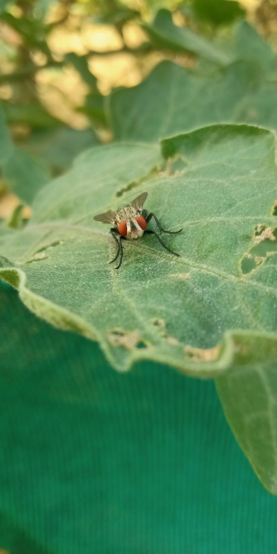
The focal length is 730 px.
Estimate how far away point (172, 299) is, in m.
0.087
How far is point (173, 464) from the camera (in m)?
0.148
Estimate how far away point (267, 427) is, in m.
0.106
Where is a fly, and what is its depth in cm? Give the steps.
Location: (132, 224)
Edges: (93, 219), (181, 230)
Apparent size = sqrt((181 - 93)**2 + (230 - 219)**2) = 89 px
Real size ~ 1.3 cm
Depth = focal length * real size / apparent size = 730 * 1.3 / 89 = 10.7 cm
